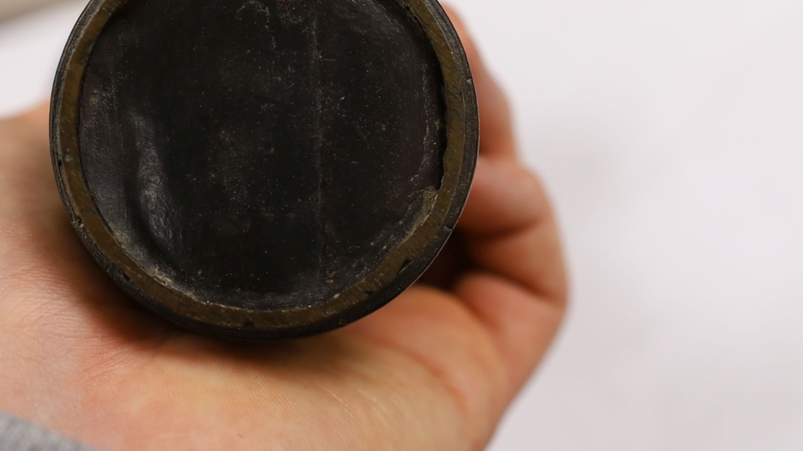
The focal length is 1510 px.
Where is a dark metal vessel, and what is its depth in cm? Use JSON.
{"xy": [262, 126], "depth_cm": 20.5}
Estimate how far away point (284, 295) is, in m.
0.20
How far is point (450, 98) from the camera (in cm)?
20.5
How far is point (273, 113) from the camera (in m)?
0.20
